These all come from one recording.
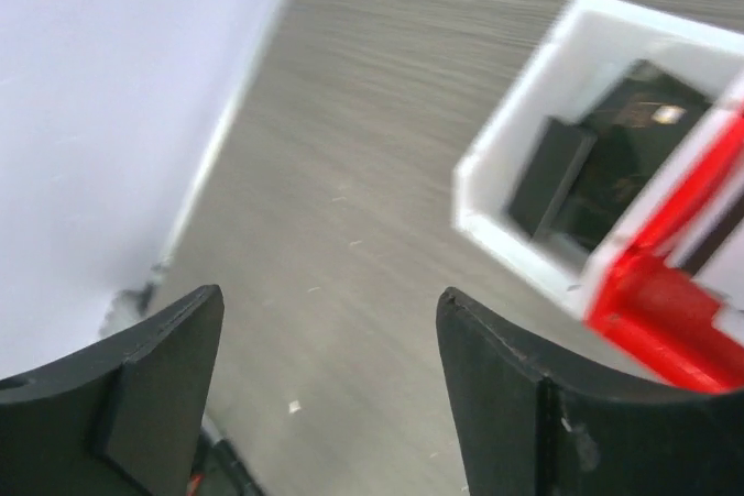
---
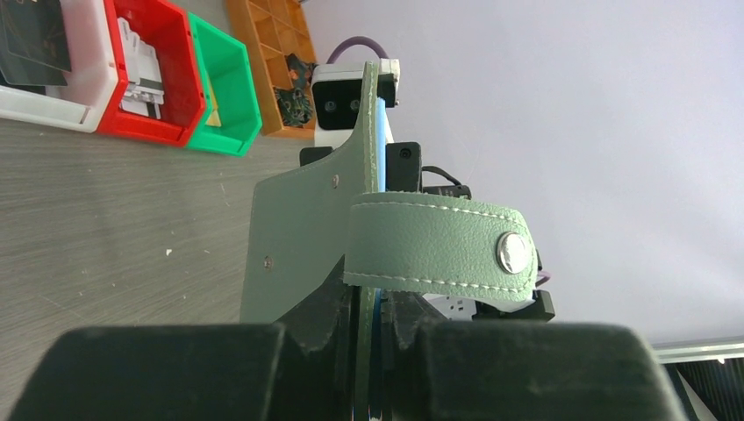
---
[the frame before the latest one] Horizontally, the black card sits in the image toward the right.
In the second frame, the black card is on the left.
